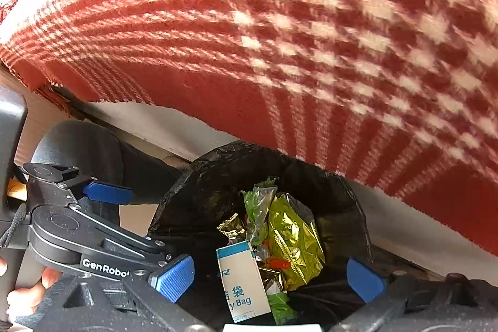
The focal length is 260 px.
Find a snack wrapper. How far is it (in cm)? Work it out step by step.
Location: (293, 240)
Edges: (280, 195), (305, 283)
Span in the image = sqrt((305 - 280)^2 + (283 - 195)^2) = 91 px
Actual span ≈ 13.3 cm
Distance from the camera = focal length * actual span / span in the image = 260 * 13.3 / 91 = 38.0 cm
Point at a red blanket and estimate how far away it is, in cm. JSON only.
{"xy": [412, 87], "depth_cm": 6.0}
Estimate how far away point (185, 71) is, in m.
0.113
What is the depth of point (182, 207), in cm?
32.3
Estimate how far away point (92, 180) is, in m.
0.196
